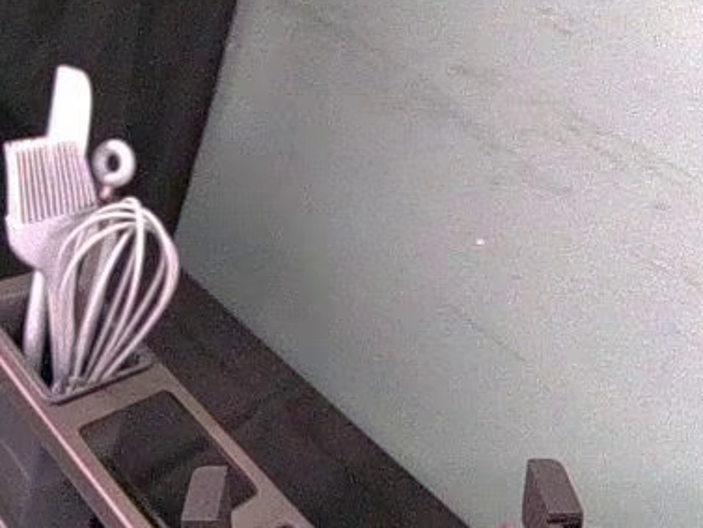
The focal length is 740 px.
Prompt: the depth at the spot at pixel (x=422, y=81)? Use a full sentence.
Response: Relative to the camera, the spot at pixel (x=422, y=81) sits at a depth of 78.7 cm.

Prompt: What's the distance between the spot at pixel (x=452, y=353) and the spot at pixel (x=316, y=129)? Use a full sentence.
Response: Measured point to point, the spot at pixel (x=452, y=353) and the spot at pixel (x=316, y=129) are 31.2 cm apart.

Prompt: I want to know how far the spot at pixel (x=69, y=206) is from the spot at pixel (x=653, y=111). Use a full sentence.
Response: Measured point to point, the spot at pixel (x=69, y=206) and the spot at pixel (x=653, y=111) are 55.2 cm apart.

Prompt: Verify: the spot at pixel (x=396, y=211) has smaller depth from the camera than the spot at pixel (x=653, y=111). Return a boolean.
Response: False

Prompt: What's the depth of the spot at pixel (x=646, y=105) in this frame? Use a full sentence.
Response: The z-distance from the camera to the spot at pixel (x=646, y=105) is 66.6 cm.

